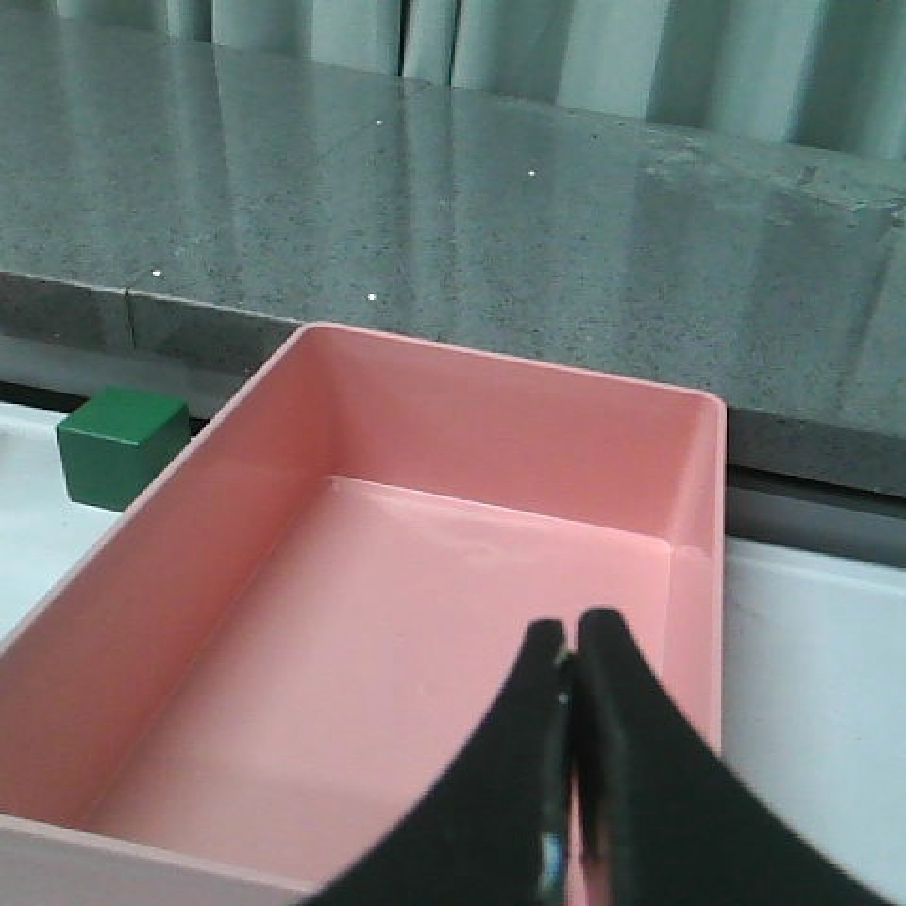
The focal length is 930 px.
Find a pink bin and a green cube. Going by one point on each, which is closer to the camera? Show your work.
Pink bin: at (240, 689), depth ~ 42.1 cm
Green cube: at (127, 433), depth ~ 50.4 cm
Compare the depths: 42.1 < 50.4
Closer to the camera: pink bin
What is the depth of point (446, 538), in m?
0.530
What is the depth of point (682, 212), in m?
0.805
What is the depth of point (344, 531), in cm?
52.3
